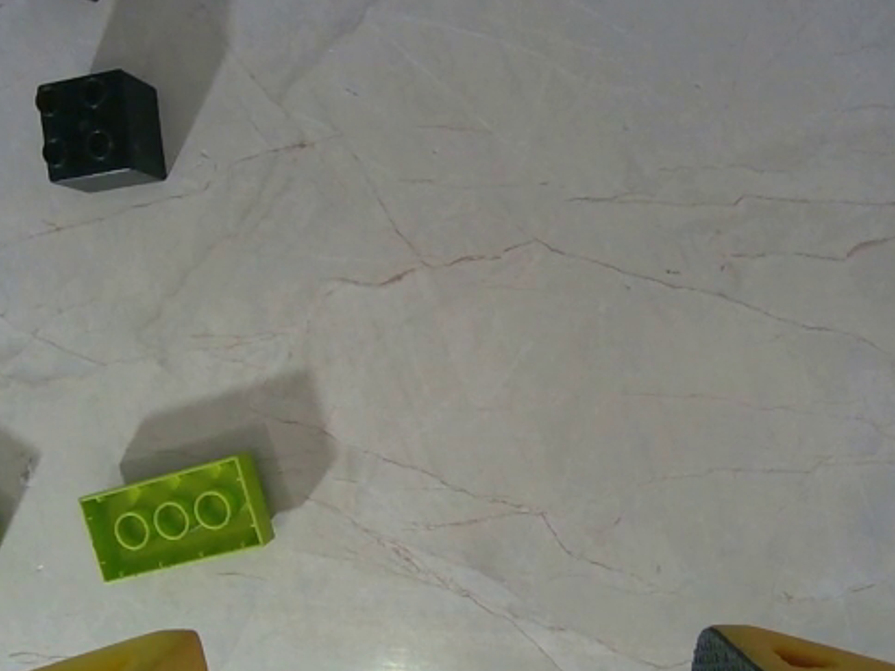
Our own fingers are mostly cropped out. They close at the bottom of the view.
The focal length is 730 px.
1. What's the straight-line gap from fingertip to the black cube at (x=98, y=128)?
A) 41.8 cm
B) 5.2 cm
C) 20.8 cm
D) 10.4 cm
C)
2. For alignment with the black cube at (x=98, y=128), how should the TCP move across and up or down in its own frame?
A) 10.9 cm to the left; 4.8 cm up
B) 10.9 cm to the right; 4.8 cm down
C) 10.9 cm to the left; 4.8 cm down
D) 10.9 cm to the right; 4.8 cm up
A)
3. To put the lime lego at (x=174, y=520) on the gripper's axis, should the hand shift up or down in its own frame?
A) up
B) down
B)
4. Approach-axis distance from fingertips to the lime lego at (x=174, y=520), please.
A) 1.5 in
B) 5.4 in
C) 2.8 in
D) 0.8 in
B)
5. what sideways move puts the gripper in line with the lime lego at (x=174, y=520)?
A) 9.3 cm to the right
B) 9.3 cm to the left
B)
